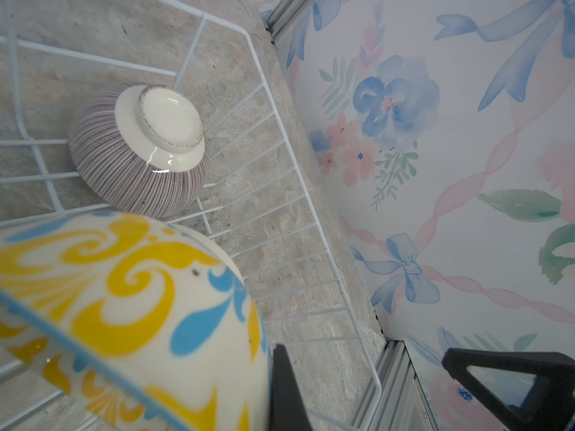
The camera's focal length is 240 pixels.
How far into the scene is the yellow-blue bowl at [130, 298], counting from the camera? (Unit: mm)
~48mm
I'd like to know which is nearer the camera: the point at [90, 125] or the point at [327, 46].
the point at [90, 125]
Who's farther from the camera here, the point at [235, 199] or the point at [27, 110]?
the point at [235, 199]
the camera and the purple-striped bowl at [138, 156] less than 74mm apart? Write 1 for yes and 0 for no.
0
